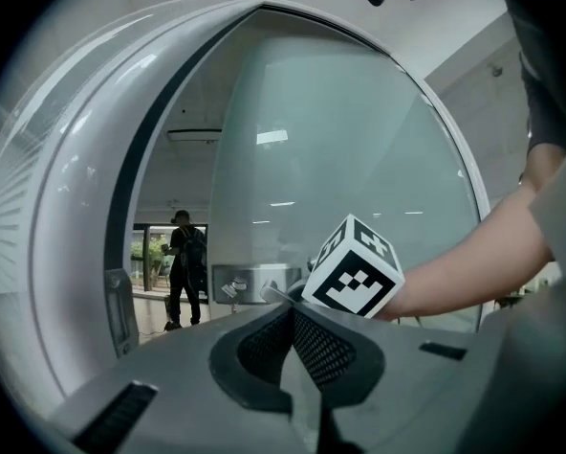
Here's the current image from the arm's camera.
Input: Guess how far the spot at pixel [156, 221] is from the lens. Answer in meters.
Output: 3.103 meters
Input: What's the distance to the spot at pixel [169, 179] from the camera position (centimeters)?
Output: 305.4 centimeters
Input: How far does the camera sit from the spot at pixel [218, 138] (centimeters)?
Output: 204.5 centimeters
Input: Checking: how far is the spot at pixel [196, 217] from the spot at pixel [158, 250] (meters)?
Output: 1.387 meters
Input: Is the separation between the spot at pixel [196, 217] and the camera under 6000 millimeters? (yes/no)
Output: Yes
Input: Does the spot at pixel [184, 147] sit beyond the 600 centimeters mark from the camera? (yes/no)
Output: No
